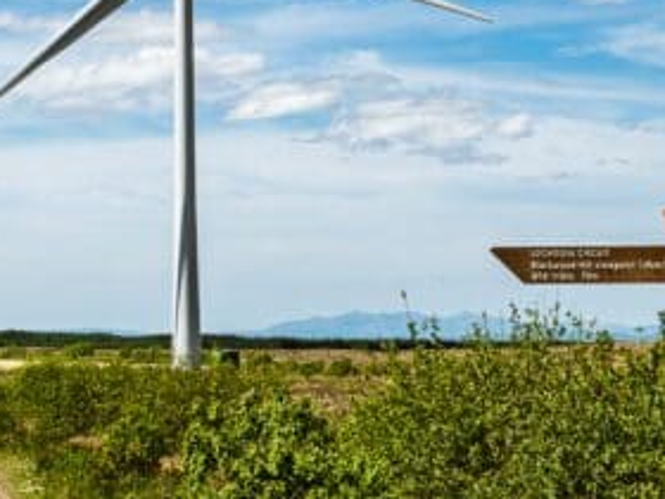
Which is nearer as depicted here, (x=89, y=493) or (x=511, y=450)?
(x=511, y=450)

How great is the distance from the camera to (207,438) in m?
19.3

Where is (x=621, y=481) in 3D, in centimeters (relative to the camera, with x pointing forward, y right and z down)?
(1466, 280, 225)

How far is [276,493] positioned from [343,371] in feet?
165

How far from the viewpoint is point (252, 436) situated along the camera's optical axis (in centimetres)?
1882

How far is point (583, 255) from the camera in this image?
488 inches

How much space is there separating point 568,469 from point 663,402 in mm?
1328

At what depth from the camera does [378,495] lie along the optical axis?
1664cm

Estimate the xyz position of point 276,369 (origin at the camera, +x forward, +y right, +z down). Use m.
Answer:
(41.39, -1.57, 3.34)

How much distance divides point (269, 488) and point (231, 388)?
1715 cm

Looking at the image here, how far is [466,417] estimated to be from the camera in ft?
57.0

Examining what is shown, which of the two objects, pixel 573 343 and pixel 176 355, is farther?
pixel 176 355

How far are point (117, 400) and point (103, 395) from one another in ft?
6.06

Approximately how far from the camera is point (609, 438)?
14.7m

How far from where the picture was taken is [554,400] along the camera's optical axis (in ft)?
51.0

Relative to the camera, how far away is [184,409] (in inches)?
1303

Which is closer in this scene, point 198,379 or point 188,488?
point 188,488

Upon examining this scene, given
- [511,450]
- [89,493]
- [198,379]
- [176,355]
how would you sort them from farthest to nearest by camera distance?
1. [176,355]
2. [198,379]
3. [89,493]
4. [511,450]

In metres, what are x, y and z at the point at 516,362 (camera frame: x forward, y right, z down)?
(17.60, 2.15, 1.32)

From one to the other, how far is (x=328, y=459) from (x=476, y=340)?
238 centimetres

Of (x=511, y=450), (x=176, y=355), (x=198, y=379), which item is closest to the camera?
(x=511, y=450)

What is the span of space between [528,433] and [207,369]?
80.2 feet

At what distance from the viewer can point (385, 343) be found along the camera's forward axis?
63.9 feet
